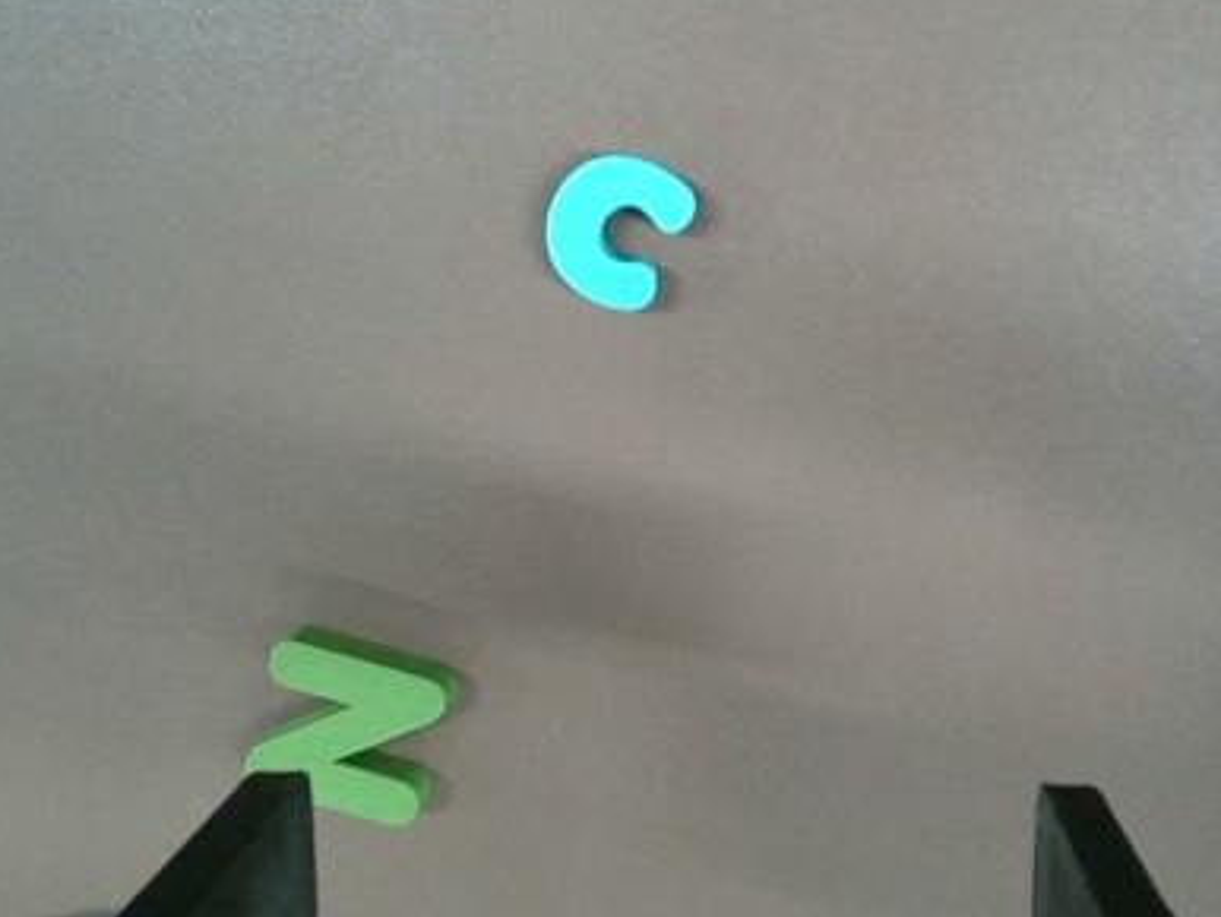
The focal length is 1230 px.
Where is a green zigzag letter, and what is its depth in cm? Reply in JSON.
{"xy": [387, 694], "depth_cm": 21.5}
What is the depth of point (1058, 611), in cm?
22.0
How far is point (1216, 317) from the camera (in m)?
0.211
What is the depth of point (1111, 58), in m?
0.203
